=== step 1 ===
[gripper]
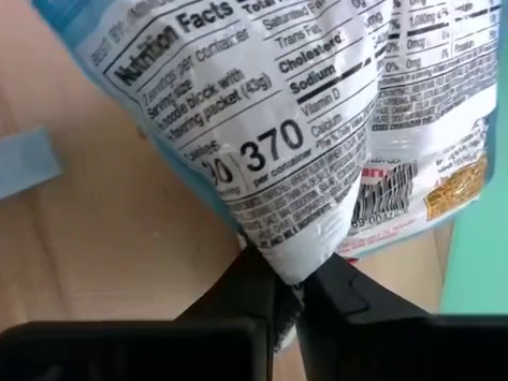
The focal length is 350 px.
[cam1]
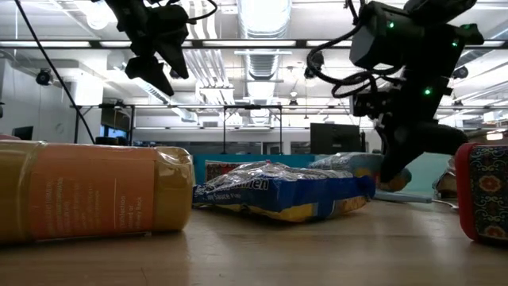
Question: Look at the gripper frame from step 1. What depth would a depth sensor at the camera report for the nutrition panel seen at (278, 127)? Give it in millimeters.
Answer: 69 millimeters

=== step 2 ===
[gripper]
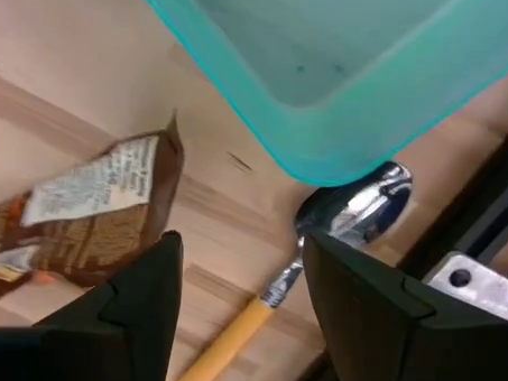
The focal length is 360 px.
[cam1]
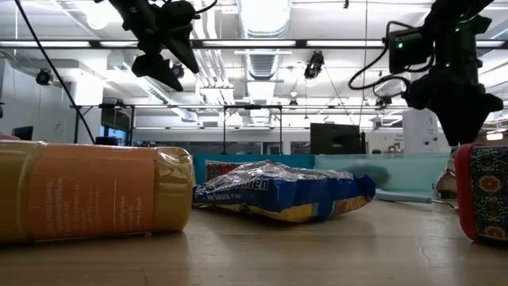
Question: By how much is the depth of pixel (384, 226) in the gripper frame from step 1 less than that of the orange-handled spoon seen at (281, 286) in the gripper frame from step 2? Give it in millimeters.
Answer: 92 millimeters

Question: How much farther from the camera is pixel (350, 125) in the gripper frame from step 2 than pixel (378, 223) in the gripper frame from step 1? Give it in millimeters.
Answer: 60 millimeters

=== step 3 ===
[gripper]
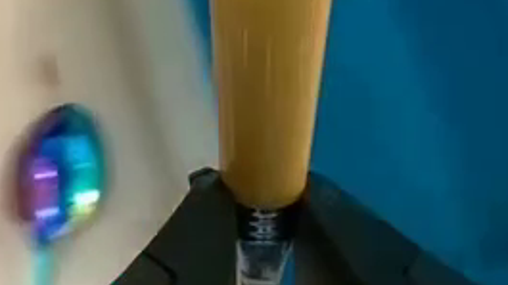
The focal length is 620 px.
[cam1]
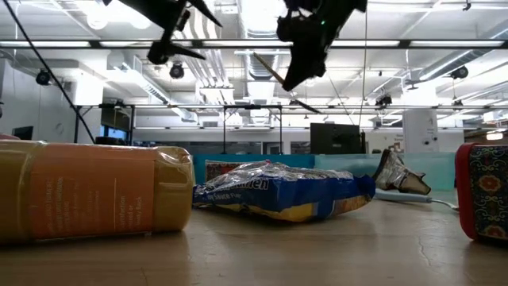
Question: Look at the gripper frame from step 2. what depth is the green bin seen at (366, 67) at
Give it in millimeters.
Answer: 160 millimeters

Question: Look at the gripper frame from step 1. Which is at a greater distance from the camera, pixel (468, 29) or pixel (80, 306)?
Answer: pixel (80, 306)

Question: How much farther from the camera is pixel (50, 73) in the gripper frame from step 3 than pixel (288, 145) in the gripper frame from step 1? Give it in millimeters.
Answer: 238 millimeters

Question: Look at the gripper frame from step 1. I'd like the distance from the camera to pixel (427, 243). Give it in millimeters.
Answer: 170 millimeters

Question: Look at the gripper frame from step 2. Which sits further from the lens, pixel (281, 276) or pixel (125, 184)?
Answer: pixel (281, 276)

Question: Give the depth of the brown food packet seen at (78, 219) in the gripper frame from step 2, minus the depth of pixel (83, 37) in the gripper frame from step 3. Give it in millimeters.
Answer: -173 millimeters

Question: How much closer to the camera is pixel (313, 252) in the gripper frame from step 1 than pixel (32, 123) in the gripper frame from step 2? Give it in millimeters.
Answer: 88 millimeters

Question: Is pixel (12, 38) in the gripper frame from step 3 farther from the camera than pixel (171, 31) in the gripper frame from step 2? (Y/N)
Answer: Y

